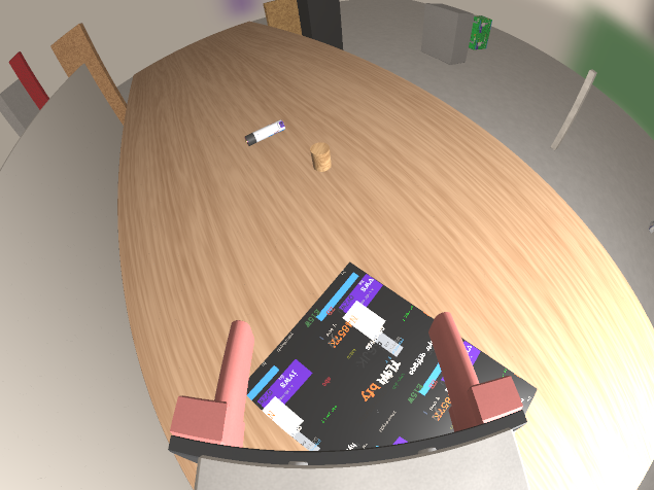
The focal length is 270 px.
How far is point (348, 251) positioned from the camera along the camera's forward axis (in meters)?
0.29

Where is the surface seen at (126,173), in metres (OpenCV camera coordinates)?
(-0.405, -0.144, 0.415)

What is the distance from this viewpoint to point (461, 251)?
0.27m

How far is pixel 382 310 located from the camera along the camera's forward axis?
0.747 feet

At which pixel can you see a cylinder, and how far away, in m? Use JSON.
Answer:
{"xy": [320, 156], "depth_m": 0.325}

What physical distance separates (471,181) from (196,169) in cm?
41.6

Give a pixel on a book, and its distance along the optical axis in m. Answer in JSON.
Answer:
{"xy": [363, 372], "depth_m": 0.203}

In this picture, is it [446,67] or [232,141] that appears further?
[446,67]

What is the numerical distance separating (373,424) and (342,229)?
20.6 cm

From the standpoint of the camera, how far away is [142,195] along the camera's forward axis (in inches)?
14.71

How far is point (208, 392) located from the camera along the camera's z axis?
0.22 metres

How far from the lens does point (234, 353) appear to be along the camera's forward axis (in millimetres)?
89

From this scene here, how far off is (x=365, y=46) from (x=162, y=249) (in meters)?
2.56

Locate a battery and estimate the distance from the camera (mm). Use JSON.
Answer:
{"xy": [265, 133], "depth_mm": 385}

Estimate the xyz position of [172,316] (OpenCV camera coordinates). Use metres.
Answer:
(-0.180, 0.083, 0.266)

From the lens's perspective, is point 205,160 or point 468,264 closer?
point 468,264

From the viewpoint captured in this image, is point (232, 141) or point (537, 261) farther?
point (232, 141)

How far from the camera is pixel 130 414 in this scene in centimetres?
31.7

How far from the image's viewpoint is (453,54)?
164.4cm

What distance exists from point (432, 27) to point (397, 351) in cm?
253.5
